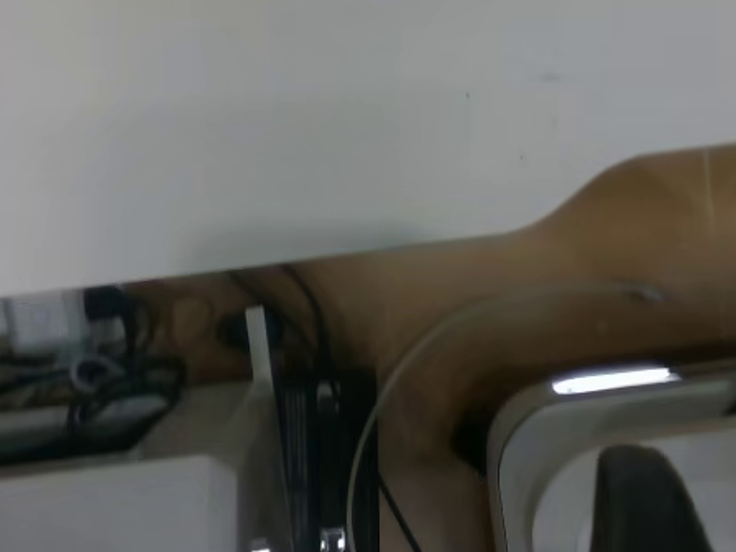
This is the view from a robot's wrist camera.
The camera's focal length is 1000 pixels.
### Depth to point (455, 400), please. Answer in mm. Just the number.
1228

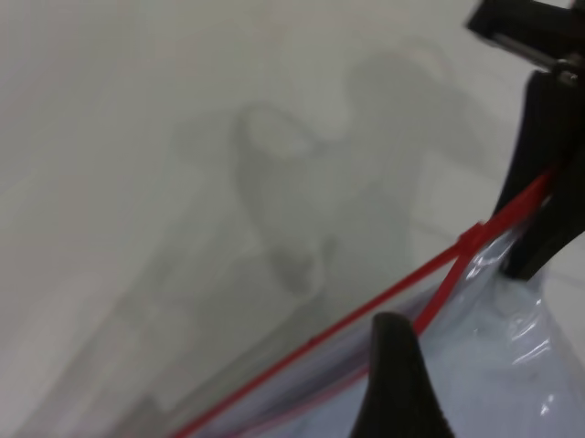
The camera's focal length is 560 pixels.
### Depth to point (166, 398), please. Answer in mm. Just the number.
266

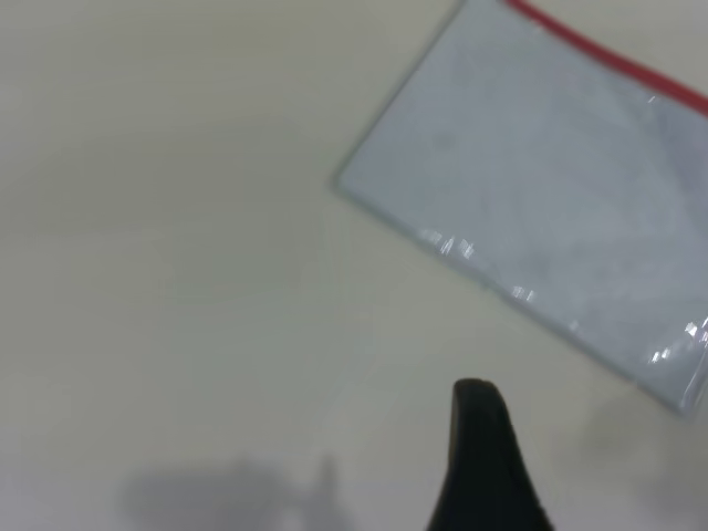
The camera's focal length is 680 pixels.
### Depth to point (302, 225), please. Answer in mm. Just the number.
498

